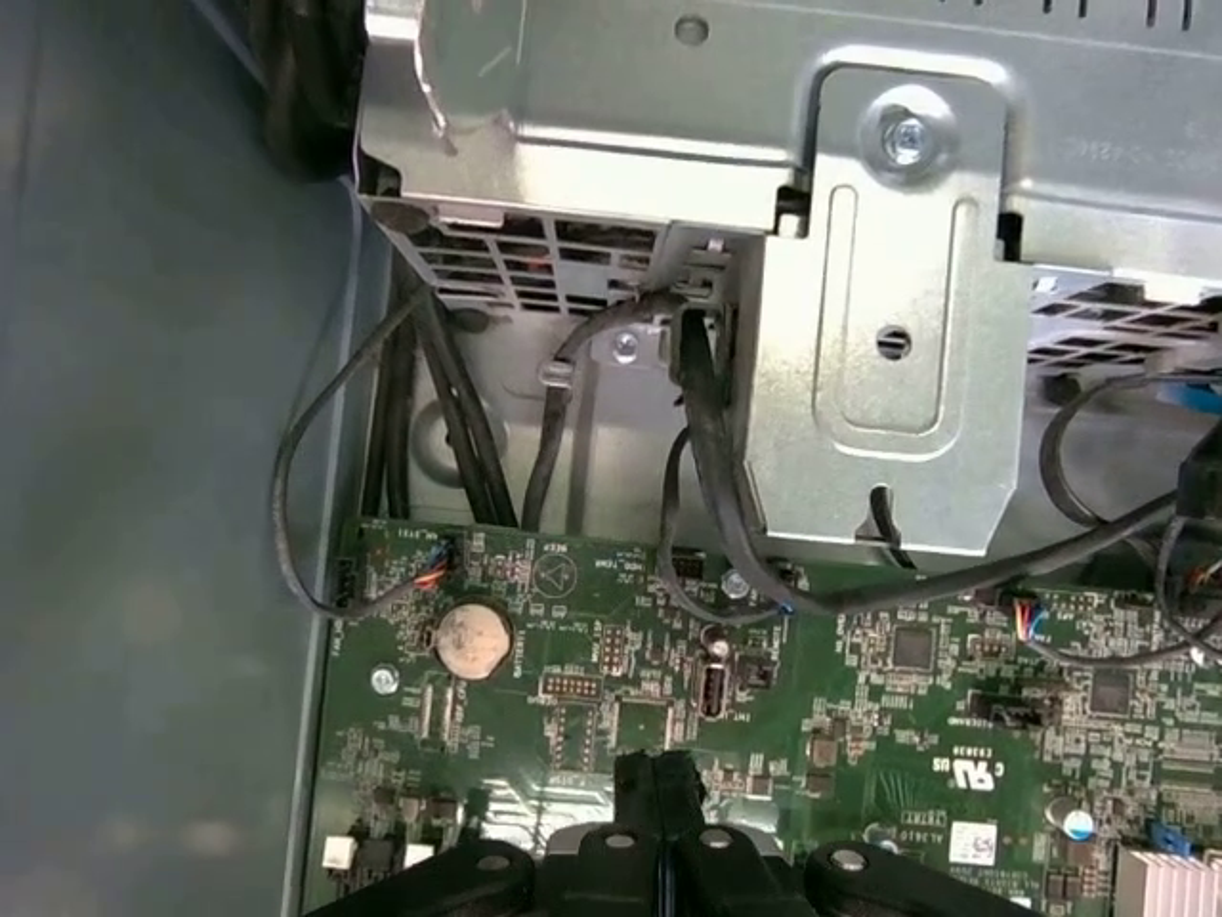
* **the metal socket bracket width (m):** 0.050
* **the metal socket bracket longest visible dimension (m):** 0.073
